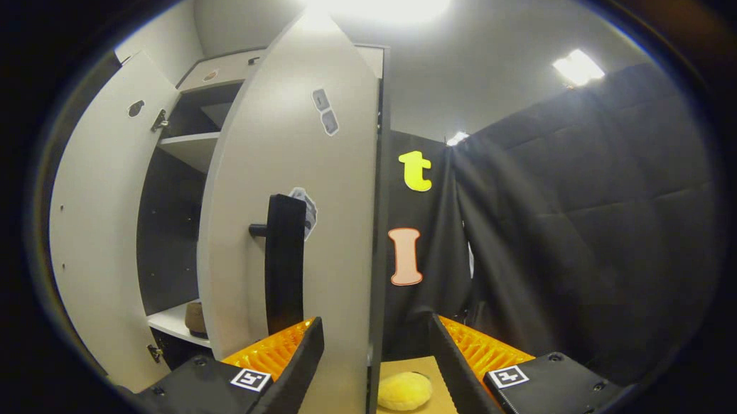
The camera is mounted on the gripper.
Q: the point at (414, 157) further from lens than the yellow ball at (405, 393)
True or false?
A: True.
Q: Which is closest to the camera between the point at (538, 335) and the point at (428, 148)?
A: The point at (538, 335).
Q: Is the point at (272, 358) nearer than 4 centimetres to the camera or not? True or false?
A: False.
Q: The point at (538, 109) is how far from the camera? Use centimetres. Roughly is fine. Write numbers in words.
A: Seventy-two centimetres.
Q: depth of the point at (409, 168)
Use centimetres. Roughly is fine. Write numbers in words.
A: One hundred twenty-six centimetres.
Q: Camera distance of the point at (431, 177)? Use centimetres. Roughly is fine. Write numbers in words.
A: One hundred twenty-seven centimetres.
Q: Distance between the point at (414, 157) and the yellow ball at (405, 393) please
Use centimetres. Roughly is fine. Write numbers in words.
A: One hundred twenty-eight centimetres.
